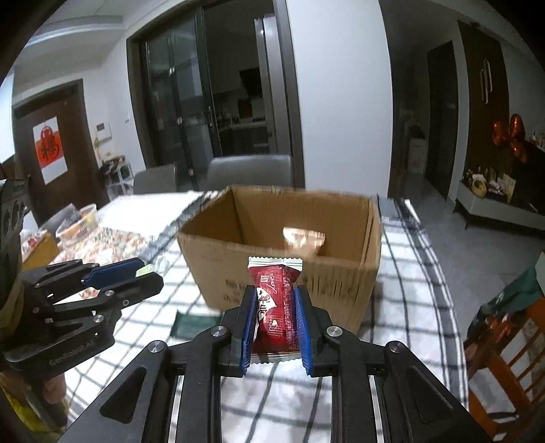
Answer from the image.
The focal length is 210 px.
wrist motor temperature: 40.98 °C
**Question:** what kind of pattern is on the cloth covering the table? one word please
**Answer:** checkered

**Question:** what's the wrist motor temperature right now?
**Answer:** 40.98 °c

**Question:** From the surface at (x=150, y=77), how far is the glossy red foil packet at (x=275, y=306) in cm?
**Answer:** 224.5 cm

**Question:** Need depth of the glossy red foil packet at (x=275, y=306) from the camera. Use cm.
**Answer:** 10.9 cm

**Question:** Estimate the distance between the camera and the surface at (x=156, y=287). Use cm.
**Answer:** 14.0 cm

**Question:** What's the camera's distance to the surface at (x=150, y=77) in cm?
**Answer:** 128.4 cm

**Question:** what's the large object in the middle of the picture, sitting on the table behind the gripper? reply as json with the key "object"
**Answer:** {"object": "cardboard box"}

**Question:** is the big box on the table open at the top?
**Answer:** yes, the box's top is open.

